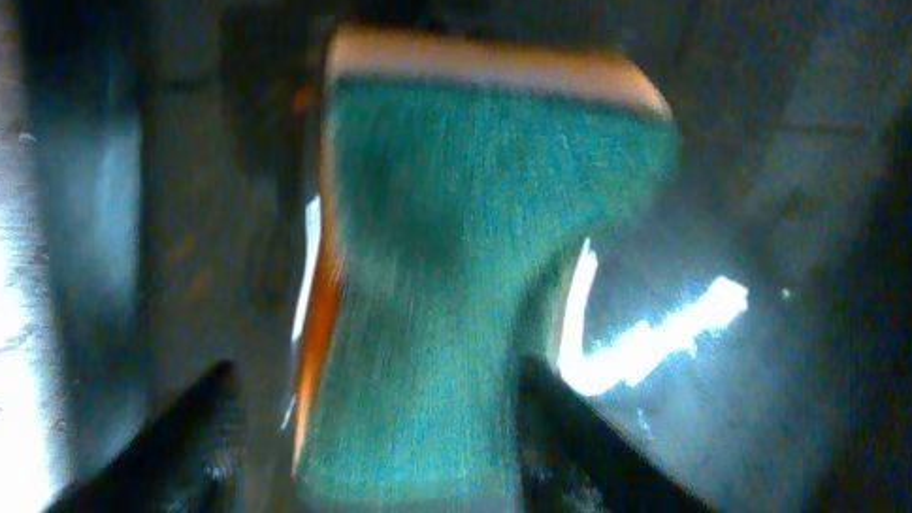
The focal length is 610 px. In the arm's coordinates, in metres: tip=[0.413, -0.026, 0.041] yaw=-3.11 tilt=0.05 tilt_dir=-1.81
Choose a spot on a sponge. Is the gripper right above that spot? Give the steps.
Sponge: at (487, 174)
Where the gripper would land: (376, 338)
Offset right in the image: about 0.017 m
Offset up in the image: about 0.033 m
Image right, in the arm's axes = (cos(yaw), sin(yaw)) = (cos(-3.11), sin(-3.11)) = (-1.000, -0.032)
Image up, in the arm's axes = (-sin(yaw), cos(yaw)) = (0.032, -1.000)
Move = offset right * image right + offset up * image up = 0.017 * (-1.000, -0.032) + 0.033 * (0.032, -1.000) = (-0.016, -0.034) m
Goal = tip + move = (0.413, -0.026) + (-0.016, -0.034) = (0.397, -0.060) m
Length of the move = sqrt((-0.016)^2 + (-0.034)^2) = 0.038 m
Lined up (within 0.02 m)? 0.038 >= 0.02, so no
